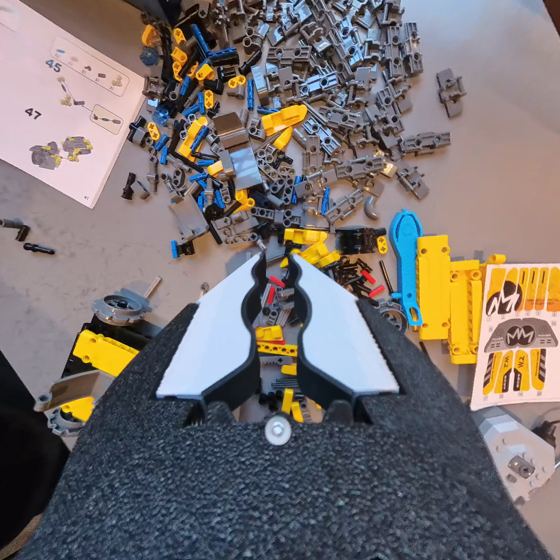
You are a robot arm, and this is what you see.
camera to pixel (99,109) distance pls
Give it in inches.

8.4 in

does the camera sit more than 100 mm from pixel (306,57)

yes

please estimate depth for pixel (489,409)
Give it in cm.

21.0 cm

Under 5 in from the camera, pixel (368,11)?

no

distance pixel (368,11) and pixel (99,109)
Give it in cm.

24.6 cm

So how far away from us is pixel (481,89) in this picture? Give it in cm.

19.8 cm

